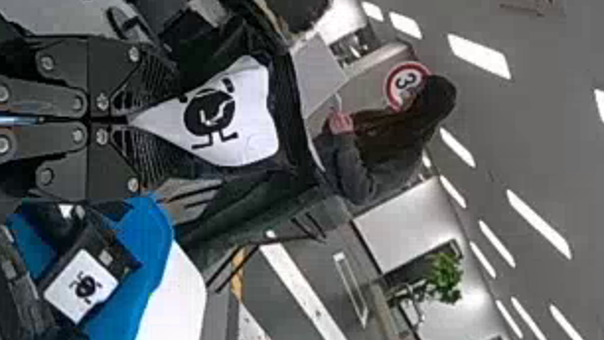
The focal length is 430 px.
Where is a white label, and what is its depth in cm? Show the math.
Position in the image: (81, 287)
Opposite edges: (62, 310), (101, 266)
Span in pixels = sqrt((101 - 62)^2 + (310 - 266)^2) = 59 px
True span ≈ 5.8 cm
Depth = focal length * true span / span in pixels = 430 * 5.8 / 59 = 42.3 cm
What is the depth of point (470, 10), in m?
4.004
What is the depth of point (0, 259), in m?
0.365
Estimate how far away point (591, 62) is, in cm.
275.8
